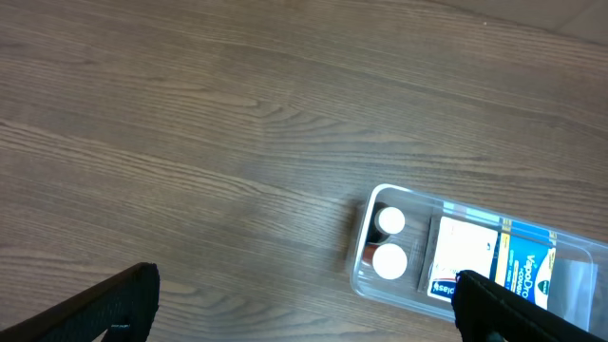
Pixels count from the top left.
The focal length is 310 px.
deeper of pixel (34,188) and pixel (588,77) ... Pixel (588,77).
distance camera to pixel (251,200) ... 447 millimeters.
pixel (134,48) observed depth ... 477 millimeters.
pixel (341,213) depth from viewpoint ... 453 millimeters.
